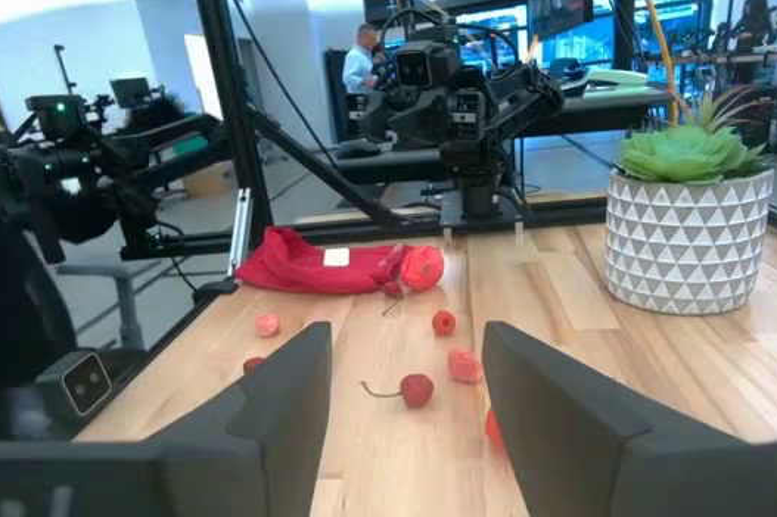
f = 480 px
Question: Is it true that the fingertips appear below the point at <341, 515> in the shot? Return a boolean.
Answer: False

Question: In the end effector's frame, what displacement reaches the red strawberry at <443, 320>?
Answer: Right by 6.2 cm, down by 17.1 cm and forward by 32.4 cm

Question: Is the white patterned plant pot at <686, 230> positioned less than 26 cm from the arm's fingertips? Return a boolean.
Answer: False

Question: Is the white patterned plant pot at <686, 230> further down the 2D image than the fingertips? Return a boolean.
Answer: False

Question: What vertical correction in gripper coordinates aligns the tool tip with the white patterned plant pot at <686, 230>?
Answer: Down by 7.1 cm

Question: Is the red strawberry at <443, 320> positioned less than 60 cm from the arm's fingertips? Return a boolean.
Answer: True

